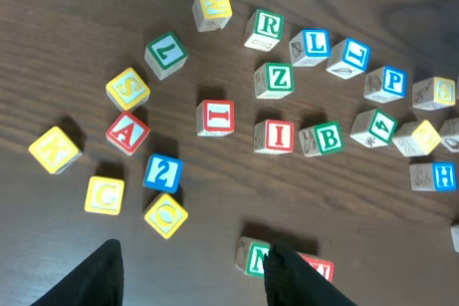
The real width of the yellow cube located at <165, 213> is roughly 3 cm.
The real-world width of the block located at <55, 152> is close to 3 cm.
The distance from the camera to the yellow cube located at <165, 213> is 29 cm.
